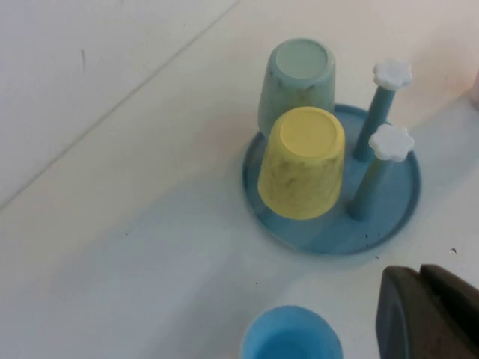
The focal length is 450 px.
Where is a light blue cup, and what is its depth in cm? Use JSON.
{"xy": [290, 332], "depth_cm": 36.6}
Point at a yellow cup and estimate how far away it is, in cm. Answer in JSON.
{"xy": [300, 179], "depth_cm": 37.0}
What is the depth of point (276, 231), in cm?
47.3
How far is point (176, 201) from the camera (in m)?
0.50
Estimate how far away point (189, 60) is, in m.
0.59
